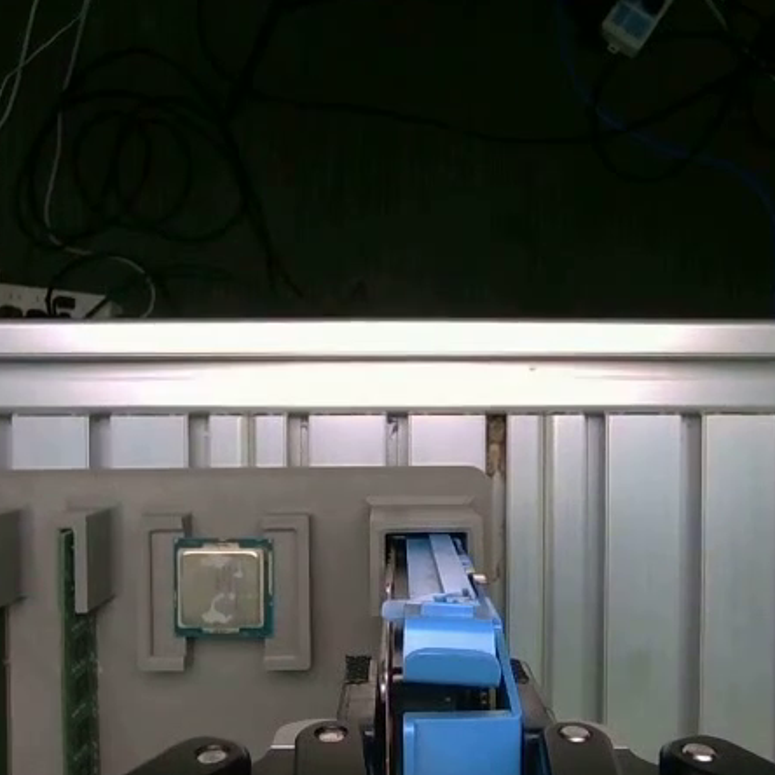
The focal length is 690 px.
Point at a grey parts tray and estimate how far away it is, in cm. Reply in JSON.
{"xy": [168, 688], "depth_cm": 26.8}
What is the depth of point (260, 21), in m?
1.090
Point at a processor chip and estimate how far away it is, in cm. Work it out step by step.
Pixel: (222, 576)
Endpoints: (177, 587), (271, 587)
Apparent size = 271 - 177 = 94 px
Actual size ≈ 3.5 cm
Depth = focal length · actual size / apparent size = 690 · 3.5 / 94 = 25.7 cm
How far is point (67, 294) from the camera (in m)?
1.087
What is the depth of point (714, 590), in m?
0.281
